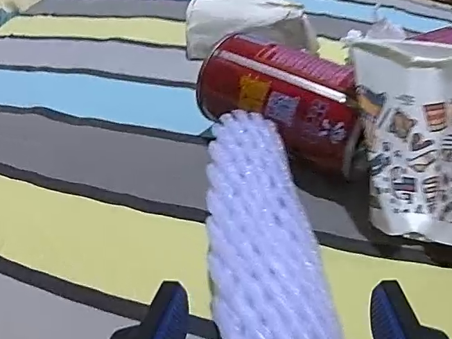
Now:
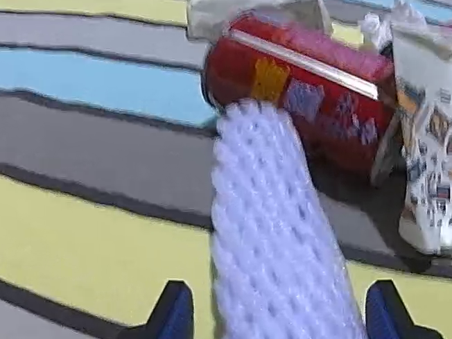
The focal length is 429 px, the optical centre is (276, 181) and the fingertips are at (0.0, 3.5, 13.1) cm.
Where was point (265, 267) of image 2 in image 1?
[249, 242]
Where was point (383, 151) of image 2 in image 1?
[351, 149]
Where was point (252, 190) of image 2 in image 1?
[241, 181]
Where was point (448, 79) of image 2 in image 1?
[408, 84]
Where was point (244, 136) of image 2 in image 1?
[235, 139]
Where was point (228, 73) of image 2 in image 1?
[219, 88]
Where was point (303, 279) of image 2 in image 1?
[282, 253]
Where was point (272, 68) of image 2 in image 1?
[255, 82]
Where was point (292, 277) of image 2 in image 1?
[272, 251]
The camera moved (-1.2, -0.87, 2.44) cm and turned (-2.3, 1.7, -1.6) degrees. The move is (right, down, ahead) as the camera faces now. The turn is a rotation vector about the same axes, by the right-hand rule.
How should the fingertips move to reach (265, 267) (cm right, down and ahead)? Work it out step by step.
Match in image 1: (249, 242)
Lens distortion: small
Without the rotation = (249, 242) rotated by (2.3, -1.7, 1.6) degrees = (235, 224)
Shift in y = 224 - 267 = -43 px
Pixels from centre = 224 - 181 = 43 px
Depth = (focal length · move down - pixels from centre · move ahead) / shift = (429 · (-0.87) - 43 · 2.44) / (-43) = (-373.23 - 104.92) / (-43) = -478.15 / (-43) = 11.1 cm
Right of the camera = (x - centre x) · depth / focal length = (265 - 276) · 11.1 / 429 = -0.3 cm
Down from the camera = (y - centre y) · depth / focal length = (267 - 181) · 11.1 / 429 = 2.2 cm
Offset = (right, down, depth) - fingertips = (-0.3, 2.2, 11.1) - (0.0, 3.5, 13.1) = (-0.3, -1.3, -2.0) cm
Would the fingertips close on that exact spot? maybe
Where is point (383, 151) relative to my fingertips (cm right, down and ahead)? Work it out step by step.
Match in image 1: (351, 149)
Lens distortion: small
Without the rotation = (351, 149) rotated by (2.3, -1.7, 1.6) degrees = (339, 134)
Shift in x = 339 - 383 = -44 px
Pixels from centre = 339 - 276 = 63 px
Depth = (focal length · move right - pixels from centre · move ahead) / shift = (429 · (-1.2) - 63 · 2.44) / (-44) = (-514.8 - 153.72) / (-44) = -668.52 / (-44) = 15.2 cm
Right of the camera = (x - centre x) · depth / focal length = (383 - 276) · 15.2 / 429 = 3.8 cm
Down from the camera = (y - centre y) · depth / focal length = (151 - 181) · 15.2 / 429 = -1.1 cm
Offset = (right, down, depth) - fingertips = (3.8, -1.1, 15.2) - (0.0, 3.5, 13.1) = (3.8, -4.6, 2.1) cm
Would the fingertips close on that exact spot? no
